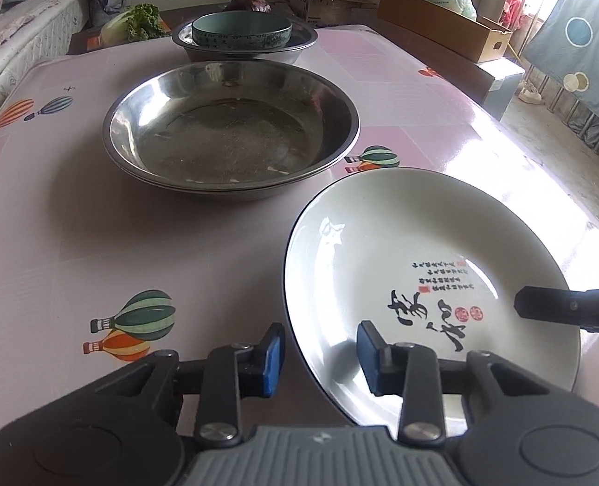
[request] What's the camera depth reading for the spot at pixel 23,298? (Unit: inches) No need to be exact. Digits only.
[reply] 6
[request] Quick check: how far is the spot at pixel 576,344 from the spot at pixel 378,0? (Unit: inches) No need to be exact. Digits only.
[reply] 67
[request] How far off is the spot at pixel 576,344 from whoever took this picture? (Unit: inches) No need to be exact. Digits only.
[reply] 5
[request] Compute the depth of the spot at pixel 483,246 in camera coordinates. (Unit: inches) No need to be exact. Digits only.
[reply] 8
